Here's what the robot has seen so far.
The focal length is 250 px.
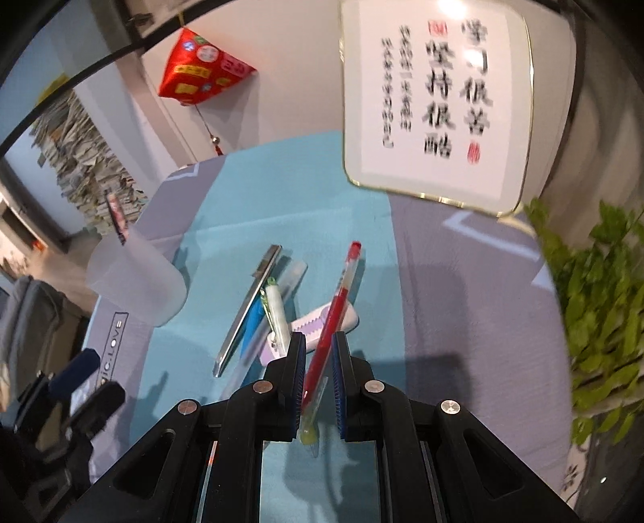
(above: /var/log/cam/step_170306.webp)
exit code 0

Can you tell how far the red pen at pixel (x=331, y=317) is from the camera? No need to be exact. around 16 cm
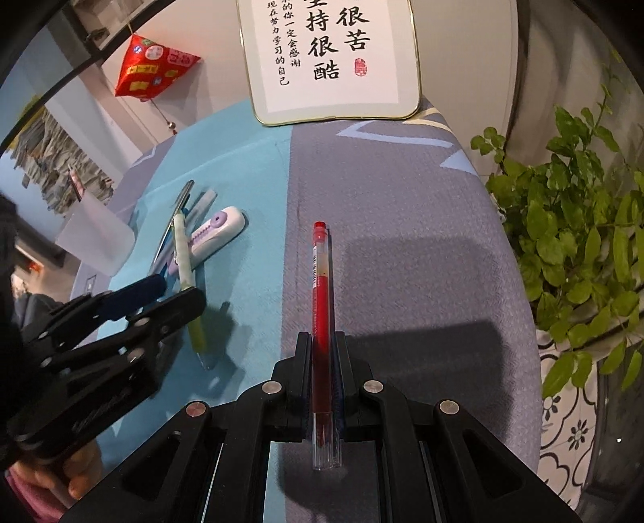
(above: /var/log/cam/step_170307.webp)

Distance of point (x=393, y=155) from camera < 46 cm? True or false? true
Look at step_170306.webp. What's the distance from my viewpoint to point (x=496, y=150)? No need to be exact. around 17 cm
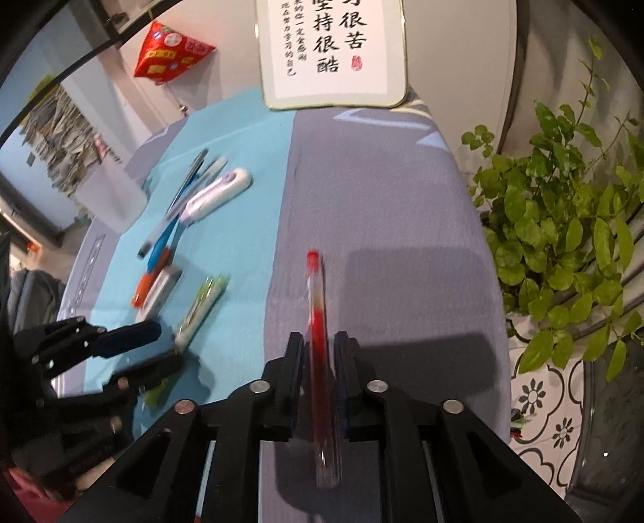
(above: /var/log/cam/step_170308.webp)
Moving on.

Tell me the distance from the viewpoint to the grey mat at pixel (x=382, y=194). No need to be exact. around 18 cm
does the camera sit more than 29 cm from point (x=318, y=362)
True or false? false
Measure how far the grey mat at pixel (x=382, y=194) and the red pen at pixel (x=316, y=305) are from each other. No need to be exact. around 10 cm
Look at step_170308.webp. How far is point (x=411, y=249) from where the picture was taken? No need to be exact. around 15 cm
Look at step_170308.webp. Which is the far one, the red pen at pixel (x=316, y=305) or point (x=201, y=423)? the red pen at pixel (x=316, y=305)
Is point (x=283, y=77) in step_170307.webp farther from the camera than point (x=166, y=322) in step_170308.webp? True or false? true
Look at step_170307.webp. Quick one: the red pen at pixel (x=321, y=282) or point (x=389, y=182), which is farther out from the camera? point (x=389, y=182)
